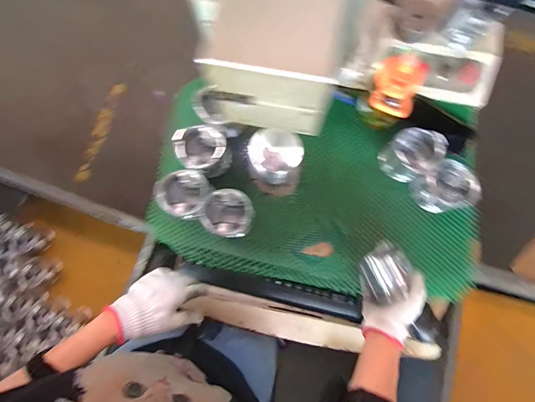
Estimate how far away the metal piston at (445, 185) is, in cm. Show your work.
Edges: (409, 186), (481, 187)
Real size ~ 15.2 cm
Size in the image = sqrt((481 - 409)**2 + (187 - 186)**2) = 72 px
Focal length ~ 280 px
Distance from the camera = focal length * real size / size in the image = 280 * 15.2 / 72 = 59.1 cm
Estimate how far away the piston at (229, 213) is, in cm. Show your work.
Edges: (200, 213), (254, 213)
Real size ~ 10.9 cm
Size in the image = 254 - 200 = 54 px
Distance from the camera = focal length * real size / size in the image = 280 * 10.9 / 54 = 56.5 cm
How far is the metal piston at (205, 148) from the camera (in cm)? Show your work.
Edges: (174, 152), (231, 152)
Real size ~ 12.0 cm
Size in the image = 231 - 174 = 57 px
Distance from the camera = focal length * real size / size in the image = 280 * 12.0 / 57 = 58.9 cm
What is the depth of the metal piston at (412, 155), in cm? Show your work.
Edges: (387, 176), (438, 132)
Real size ~ 14.1 cm
Size in the image = sqrt((438 - 387)**2 + (176 - 132)**2) = 67 px
Distance from the camera = focal length * real size / size in the image = 280 * 14.1 / 67 = 58.9 cm
